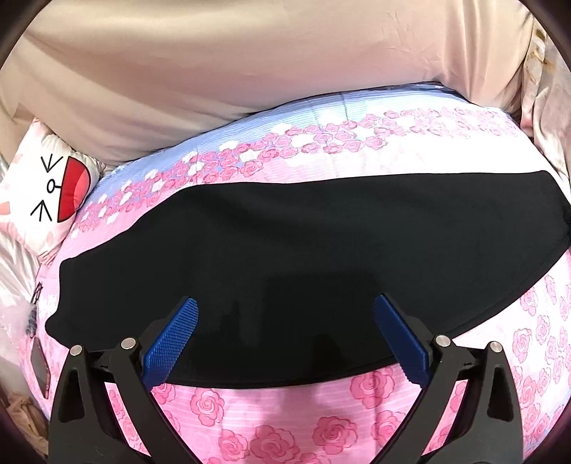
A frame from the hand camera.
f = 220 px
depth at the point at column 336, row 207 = 22 centimetres
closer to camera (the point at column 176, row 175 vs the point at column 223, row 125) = the point at column 176, row 175
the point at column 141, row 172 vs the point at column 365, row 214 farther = the point at column 141, row 172
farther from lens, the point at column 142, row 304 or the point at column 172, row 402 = the point at column 142, row 304
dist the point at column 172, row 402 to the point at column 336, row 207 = 26 centimetres
